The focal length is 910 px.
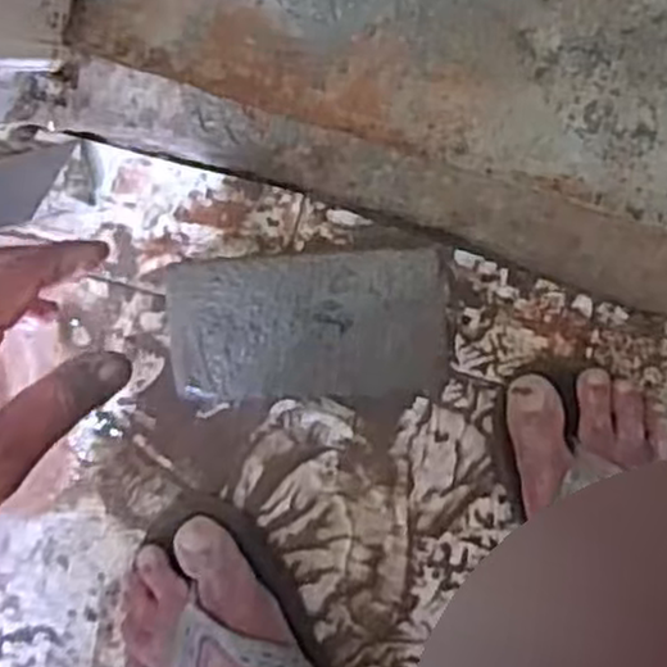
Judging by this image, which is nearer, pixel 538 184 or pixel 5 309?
pixel 5 309

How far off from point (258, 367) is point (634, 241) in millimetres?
231

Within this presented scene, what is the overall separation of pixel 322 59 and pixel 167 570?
326 millimetres

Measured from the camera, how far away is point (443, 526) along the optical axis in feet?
1.991

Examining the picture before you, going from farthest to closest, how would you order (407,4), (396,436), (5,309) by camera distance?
(396,436), (407,4), (5,309)

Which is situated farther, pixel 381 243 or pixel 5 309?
pixel 381 243

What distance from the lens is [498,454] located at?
583 millimetres

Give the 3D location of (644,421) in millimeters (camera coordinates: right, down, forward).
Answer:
(183, 48, 549)

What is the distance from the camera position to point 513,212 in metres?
0.531

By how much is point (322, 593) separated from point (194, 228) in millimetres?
247

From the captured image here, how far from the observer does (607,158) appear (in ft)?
1.766

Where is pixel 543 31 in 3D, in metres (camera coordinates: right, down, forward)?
(0.127, -0.182, 0.522)

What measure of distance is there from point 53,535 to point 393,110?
1.153 ft

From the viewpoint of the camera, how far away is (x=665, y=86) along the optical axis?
1.719ft

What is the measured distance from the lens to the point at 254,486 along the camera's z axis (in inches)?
24.22

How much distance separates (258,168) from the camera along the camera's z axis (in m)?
0.535

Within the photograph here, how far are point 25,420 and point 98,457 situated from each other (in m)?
0.254

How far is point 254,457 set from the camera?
61.1cm

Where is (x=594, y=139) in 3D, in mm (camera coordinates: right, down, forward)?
(159, -118, 536)

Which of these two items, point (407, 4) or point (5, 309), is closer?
point (5, 309)

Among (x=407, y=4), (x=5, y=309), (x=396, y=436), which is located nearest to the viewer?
(x=5, y=309)

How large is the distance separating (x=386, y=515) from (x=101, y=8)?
0.364 m

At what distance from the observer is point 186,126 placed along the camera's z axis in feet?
1.742
